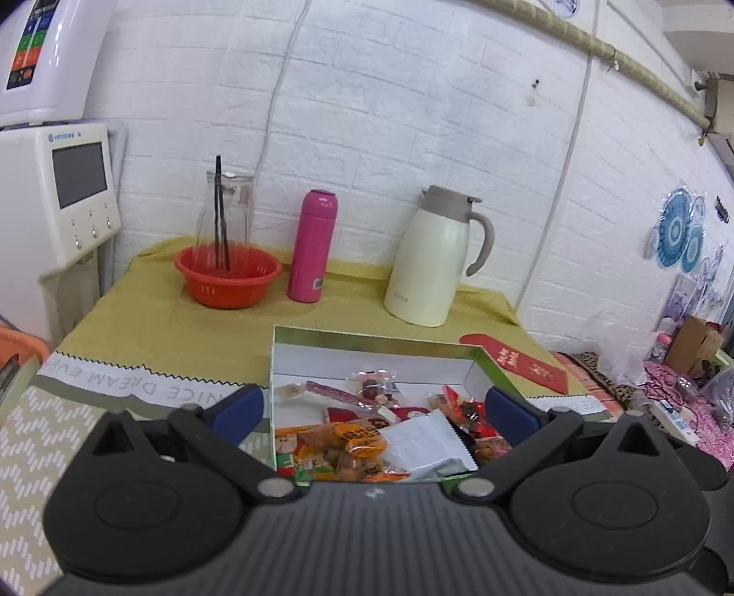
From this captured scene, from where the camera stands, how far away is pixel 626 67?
55.8 cm

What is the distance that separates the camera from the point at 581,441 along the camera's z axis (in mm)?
81

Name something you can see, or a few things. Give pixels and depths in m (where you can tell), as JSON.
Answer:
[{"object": "glass carafe", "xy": [225, 216]}, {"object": "red envelope", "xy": [519, 362], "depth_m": 0.600}, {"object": "pink flask", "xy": [313, 245], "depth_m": 0.573}, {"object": "orange basket", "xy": [228, 275]}, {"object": "orange packet", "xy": [353, 445], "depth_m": 0.241}, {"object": "white packet", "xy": [427, 445], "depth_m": 0.276}]

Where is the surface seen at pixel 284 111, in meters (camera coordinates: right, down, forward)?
(-0.171, -0.353, 0.536)

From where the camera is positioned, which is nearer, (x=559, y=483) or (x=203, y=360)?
(x=559, y=483)

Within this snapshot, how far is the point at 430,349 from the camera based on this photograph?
437 mm

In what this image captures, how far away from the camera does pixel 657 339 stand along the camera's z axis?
1.124 metres

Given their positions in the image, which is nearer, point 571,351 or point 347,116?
point 347,116

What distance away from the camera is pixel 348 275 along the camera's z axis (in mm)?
694

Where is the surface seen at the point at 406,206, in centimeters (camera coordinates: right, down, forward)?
(5.7, -19.9, 67.1)

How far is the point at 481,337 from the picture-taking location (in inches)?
25.98

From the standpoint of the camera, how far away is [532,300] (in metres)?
0.851

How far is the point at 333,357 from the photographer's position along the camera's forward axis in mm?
405

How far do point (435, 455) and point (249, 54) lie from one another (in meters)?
0.679

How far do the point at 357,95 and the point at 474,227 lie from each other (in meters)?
0.377

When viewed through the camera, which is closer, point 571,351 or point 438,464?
point 438,464

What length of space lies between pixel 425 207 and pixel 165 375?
1.646 ft

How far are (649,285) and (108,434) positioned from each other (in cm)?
140.9
